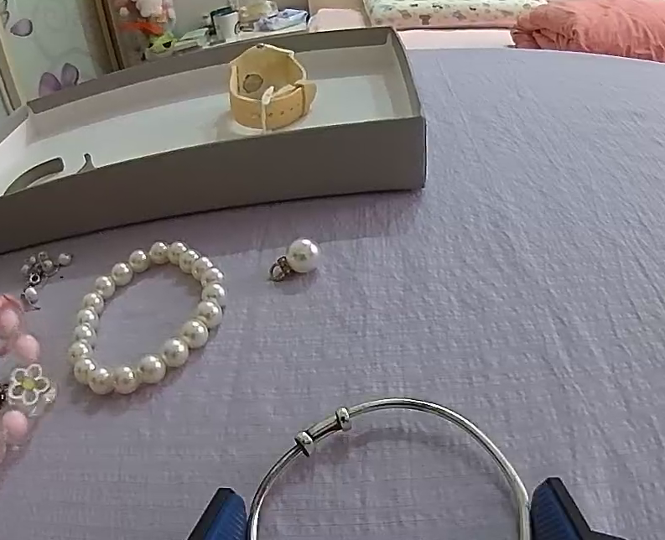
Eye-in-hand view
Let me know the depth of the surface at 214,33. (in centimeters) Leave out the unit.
189.8
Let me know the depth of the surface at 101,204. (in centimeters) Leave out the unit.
23.0
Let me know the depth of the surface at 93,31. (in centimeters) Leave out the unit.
187.5
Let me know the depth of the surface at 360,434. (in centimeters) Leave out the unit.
13.4
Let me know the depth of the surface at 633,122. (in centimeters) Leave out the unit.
28.3
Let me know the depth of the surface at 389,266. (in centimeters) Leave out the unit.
18.8
